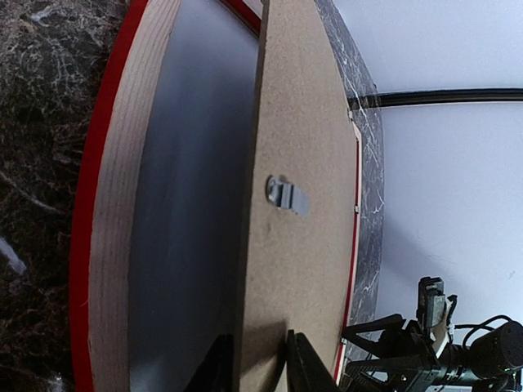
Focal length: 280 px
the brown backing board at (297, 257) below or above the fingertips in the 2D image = Above.
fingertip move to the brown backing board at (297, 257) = 1.3 centimetres to the right, 2.5 centimetres up, 2.2 centimetres forward.
